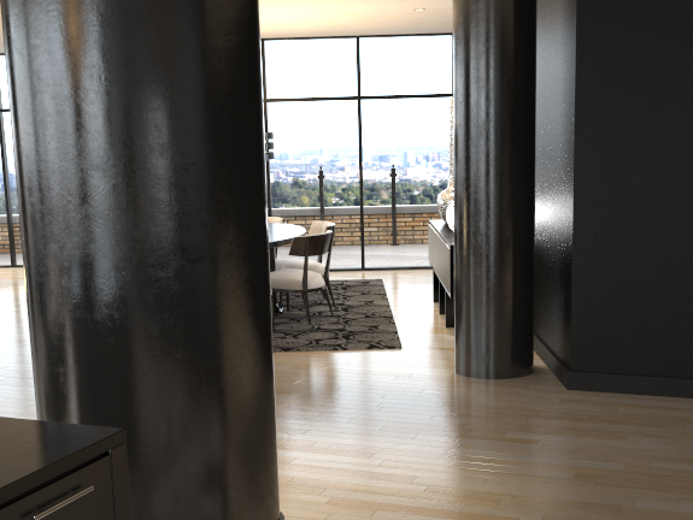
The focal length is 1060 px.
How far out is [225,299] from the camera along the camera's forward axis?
147 inches

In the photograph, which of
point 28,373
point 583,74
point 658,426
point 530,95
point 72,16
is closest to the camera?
point 72,16

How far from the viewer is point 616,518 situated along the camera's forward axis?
4.64 m

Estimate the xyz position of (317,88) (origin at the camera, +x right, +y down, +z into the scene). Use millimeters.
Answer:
(-339, -1995, 12628)

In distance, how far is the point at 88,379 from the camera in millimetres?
3617

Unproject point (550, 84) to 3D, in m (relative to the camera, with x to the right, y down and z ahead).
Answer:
(1.41, -1.20, 7.48)

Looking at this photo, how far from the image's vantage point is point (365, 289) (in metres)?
11.3

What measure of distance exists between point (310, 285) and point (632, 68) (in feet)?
12.4

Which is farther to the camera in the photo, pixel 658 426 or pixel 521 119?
pixel 521 119

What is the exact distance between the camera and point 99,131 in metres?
3.51

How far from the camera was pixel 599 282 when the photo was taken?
677 centimetres

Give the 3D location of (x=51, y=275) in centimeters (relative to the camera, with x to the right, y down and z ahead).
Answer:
(-100, 5, 360)

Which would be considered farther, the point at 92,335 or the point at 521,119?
the point at 521,119

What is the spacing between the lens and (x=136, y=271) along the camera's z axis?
11.8 ft

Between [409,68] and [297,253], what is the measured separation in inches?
163

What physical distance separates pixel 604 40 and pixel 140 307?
159 inches

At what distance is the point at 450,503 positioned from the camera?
4.87m

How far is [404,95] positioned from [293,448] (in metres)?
7.45

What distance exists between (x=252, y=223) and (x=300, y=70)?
9.03m

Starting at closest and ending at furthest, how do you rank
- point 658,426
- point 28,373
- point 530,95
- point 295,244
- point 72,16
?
1. point 72,16
2. point 658,426
3. point 530,95
4. point 28,373
5. point 295,244

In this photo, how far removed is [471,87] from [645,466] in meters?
2.86

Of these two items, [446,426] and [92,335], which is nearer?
[92,335]

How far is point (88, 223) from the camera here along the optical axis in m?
3.55
